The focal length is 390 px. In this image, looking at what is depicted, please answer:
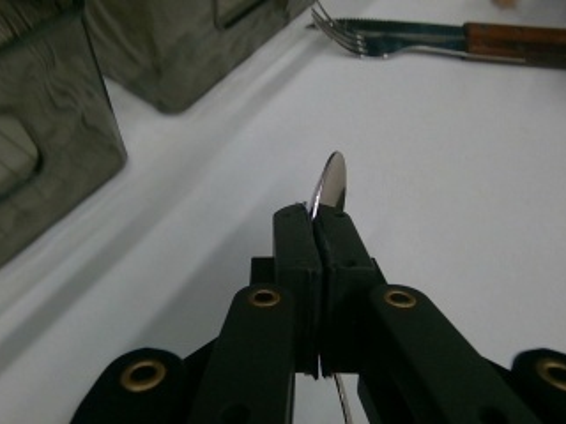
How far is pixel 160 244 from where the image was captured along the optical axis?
160 mm

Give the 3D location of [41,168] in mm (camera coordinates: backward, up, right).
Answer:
(-134, 15, -86)

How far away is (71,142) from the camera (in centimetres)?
13.9

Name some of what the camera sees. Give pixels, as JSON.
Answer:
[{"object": "metal spoon", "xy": [331, 181]}]

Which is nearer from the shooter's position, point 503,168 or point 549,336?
point 549,336

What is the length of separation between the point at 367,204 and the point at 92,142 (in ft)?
0.40

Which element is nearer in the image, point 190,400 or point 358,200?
point 190,400

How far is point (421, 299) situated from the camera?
7.3cm

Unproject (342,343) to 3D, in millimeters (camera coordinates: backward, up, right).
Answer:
(-83, -28, 13)

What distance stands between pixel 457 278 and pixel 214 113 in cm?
14.1

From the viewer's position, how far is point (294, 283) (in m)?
0.08

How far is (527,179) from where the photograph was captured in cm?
20.6

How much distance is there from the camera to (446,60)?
0.816 feet

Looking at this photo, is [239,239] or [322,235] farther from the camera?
[239,239]

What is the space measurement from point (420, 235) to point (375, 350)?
0.12m

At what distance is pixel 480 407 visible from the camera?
48 mm

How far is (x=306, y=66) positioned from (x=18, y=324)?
192 mm

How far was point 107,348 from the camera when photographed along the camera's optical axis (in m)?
0.14
